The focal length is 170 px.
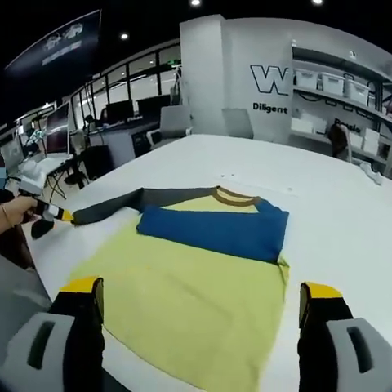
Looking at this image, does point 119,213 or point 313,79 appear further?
point 313,79

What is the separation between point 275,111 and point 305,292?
270.8cm

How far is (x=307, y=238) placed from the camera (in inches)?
12.17

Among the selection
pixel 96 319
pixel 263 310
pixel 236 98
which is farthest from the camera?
pixel 236 98

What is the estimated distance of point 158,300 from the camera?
0.744 feet

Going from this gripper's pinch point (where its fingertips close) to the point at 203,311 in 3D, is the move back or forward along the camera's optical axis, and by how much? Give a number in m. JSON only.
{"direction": "forward", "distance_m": 0.084}

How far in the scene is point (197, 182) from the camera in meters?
0.55

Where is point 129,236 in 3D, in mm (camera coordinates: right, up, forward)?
(-147, -88, 352)

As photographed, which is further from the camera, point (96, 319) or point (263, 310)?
point (263, 310)

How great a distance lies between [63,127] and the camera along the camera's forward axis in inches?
20.37

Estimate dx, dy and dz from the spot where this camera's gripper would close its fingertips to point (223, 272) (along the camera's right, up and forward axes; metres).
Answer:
(0.033, -0.066, 0.142)

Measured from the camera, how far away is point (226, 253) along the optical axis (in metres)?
0.30

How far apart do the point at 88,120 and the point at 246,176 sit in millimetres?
4614

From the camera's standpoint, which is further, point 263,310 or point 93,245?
point 93,245

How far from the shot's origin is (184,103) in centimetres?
232.7

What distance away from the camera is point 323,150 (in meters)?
1.86

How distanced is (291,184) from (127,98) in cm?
446.5

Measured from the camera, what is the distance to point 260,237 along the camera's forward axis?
32.1 cm

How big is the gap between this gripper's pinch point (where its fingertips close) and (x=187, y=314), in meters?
0.14

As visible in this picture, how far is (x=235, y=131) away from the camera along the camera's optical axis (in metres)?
1.92

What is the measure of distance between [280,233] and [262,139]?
8.114 feet

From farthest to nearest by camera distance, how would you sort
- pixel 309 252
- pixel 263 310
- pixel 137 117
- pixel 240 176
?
pixel 137 117 > pixel 240 176 > pixel 309 252 > pixel 263 310

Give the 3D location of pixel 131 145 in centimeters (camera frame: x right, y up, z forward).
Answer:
(-84.0, 66.9, 205.8)

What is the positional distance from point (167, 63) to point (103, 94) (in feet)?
7.90

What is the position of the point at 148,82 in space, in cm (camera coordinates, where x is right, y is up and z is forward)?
(-107.0, 259.7, 321.3)

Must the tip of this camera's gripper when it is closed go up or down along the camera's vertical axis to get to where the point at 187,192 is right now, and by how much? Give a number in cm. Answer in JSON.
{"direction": "up", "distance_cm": 7.2}

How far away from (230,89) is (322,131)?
1483 mm
